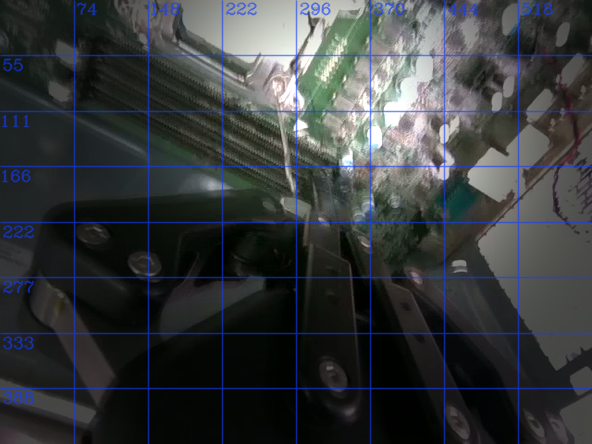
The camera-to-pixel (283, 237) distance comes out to 111mm.
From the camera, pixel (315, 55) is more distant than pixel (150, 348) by 114mm.
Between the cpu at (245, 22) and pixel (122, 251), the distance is 140mm.
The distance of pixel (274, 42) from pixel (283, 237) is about 111mm.
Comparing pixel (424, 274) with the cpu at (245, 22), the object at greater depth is the cpu at (245, 22).
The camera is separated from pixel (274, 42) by 175mm.
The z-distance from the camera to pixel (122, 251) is 71mm.
